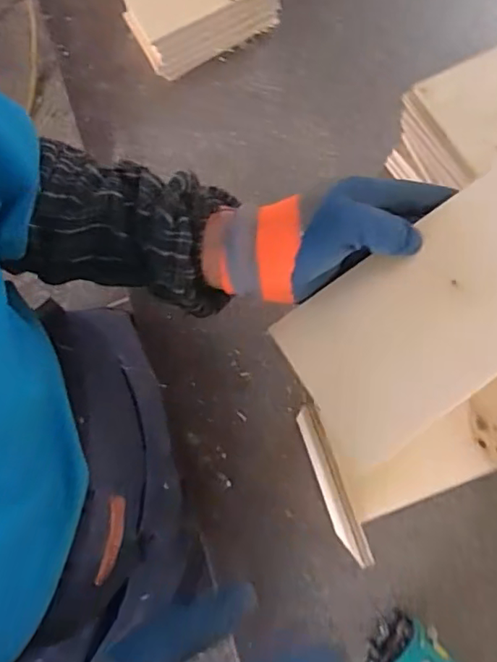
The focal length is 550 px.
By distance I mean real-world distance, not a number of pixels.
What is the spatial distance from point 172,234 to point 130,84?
0.485 meters

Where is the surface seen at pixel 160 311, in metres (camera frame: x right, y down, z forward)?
(-0.105, -0.029, 0.683)

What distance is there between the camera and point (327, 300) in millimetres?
398

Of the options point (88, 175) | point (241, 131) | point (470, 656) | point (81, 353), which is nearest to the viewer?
point (88, 175)

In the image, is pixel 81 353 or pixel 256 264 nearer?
pixel 256 264

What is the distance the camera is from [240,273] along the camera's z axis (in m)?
0.396

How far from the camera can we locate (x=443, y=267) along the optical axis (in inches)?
14.91

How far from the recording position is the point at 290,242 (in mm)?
375

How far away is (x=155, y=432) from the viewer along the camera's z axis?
1.947ft

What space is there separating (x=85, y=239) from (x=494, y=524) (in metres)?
0.493

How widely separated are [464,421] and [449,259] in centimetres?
28.1

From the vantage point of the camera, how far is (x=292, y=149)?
0.683 metres

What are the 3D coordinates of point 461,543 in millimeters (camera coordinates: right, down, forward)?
(216, 206, 599)

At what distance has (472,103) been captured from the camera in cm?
49.6

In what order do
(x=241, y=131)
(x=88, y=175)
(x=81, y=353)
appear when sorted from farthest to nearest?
(x=241, y=131) > (x=81, y=353) > (x=88, y=175)

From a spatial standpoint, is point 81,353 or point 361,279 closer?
point 361,279

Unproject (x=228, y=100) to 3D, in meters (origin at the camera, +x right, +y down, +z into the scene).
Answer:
(-0.029, -0.325, 0.723)

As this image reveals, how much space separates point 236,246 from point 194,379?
1.024 feet

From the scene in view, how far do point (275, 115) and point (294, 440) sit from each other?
1.355 feet

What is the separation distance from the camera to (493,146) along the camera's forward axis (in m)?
0.480

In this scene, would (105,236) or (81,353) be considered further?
(81,353)

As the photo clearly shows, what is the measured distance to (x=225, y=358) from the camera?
66.4cm

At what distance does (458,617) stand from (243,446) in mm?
261
